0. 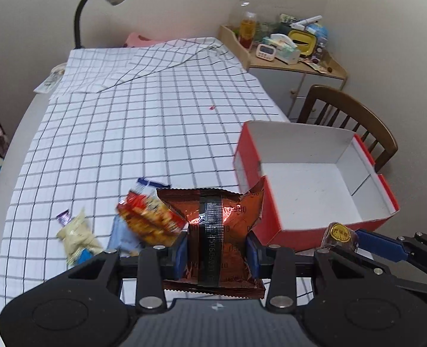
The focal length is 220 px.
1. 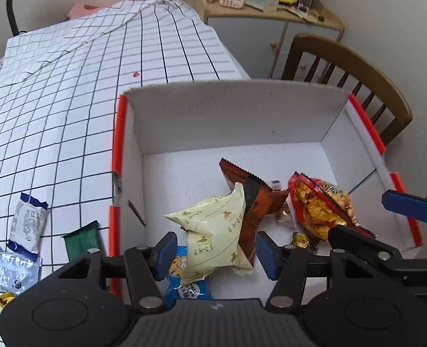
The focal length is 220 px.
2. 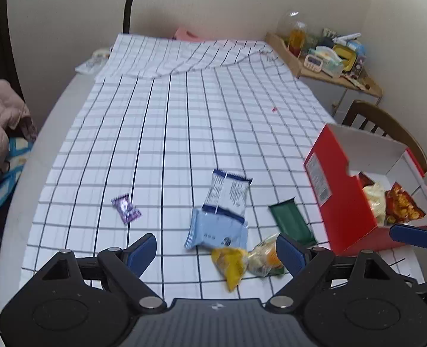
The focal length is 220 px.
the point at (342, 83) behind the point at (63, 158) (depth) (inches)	19
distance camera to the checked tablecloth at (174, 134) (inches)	17
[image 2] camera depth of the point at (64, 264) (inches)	3
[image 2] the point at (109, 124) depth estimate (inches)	17
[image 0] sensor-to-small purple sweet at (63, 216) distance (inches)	13
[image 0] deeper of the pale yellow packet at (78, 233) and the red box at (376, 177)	red box
